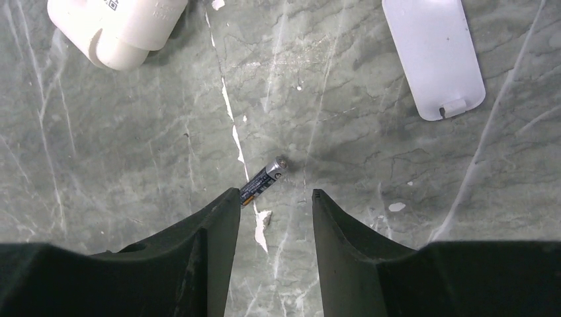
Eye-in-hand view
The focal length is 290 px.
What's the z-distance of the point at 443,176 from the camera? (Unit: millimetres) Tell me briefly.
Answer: The point at 443,176 appears at a camera distance of 141 millimetres.
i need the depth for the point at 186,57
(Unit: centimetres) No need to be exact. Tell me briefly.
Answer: The range from the camera to the point at 186,57 is 16 centimetres.
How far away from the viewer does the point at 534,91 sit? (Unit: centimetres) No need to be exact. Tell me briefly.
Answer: The z-distance from the camera to the point at 534,91 is 12 centimetres.
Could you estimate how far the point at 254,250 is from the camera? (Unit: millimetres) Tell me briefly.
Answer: The point at 254,250 has a depth from the camera of 195 millimetres.
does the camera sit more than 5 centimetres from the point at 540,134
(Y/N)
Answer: Y
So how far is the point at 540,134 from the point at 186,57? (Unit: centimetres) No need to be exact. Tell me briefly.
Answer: Taking depth into account, the point at 540,134 and the point at 186,57 are 18 centimetres apart.
